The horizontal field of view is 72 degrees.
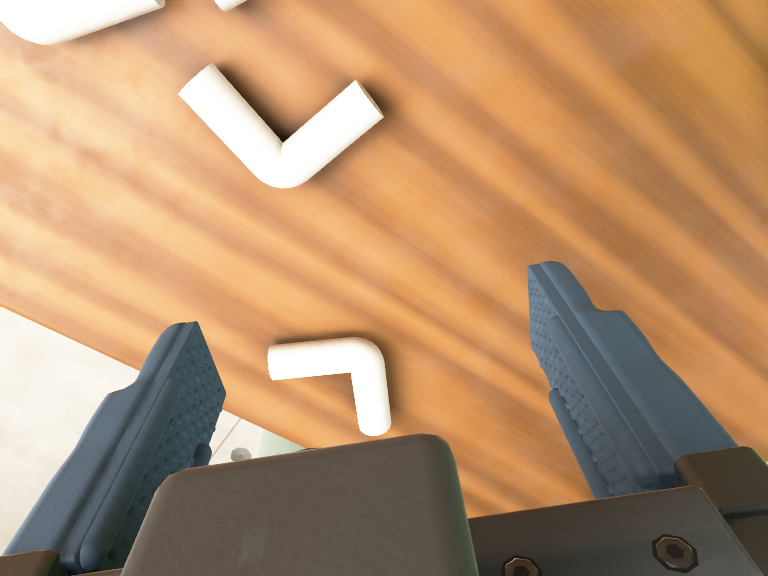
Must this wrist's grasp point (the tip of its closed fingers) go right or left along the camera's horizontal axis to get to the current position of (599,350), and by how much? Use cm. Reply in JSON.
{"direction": "right", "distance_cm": 4.9}

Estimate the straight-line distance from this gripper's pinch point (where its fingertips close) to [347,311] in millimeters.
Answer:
291

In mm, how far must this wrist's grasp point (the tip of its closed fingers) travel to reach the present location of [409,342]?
310

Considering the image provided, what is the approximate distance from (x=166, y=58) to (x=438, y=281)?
0.254 metres

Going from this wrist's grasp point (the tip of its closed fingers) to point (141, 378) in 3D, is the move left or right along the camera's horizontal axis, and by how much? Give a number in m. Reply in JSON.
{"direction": "left", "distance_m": 0.055}

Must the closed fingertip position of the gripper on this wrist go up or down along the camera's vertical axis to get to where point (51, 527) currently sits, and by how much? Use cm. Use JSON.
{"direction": "down", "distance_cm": 2.9}

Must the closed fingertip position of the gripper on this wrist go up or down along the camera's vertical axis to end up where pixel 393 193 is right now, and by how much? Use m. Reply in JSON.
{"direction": "up", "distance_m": 0.085}

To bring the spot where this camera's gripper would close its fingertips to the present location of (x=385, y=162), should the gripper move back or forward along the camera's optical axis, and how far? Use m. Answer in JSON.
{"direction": "forward", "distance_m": 0.230}

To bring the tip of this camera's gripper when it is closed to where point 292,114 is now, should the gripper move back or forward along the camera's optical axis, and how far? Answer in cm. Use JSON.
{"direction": "forward", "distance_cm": 21.2}

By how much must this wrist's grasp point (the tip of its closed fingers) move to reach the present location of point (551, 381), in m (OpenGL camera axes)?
(0.049, -0.012, 0.017)

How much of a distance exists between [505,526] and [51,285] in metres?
0.455

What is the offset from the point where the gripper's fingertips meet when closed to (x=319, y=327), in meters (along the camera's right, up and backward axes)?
(-0.051, -0.021, -0.296)

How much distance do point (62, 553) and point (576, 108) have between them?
0.385 m

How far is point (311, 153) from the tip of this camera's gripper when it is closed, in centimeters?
22.5

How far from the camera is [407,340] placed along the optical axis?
1.521 ft

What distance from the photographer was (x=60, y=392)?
1.362 m

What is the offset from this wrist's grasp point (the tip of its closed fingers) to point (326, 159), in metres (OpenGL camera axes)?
(-0.035, 0.101, -0.202)

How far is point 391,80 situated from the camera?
1.186 feet

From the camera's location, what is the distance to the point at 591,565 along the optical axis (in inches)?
2.42

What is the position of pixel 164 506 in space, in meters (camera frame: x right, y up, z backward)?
(-0.021, -0.021, -0.052)
